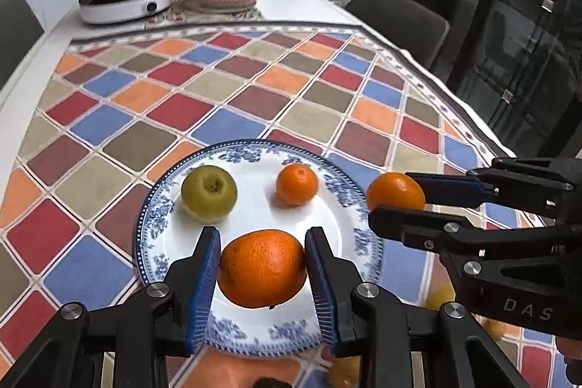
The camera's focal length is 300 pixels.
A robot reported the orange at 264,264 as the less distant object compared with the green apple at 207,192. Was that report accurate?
yes

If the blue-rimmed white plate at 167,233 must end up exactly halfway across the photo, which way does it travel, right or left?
right

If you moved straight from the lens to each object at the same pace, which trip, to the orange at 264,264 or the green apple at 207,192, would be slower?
the green apple

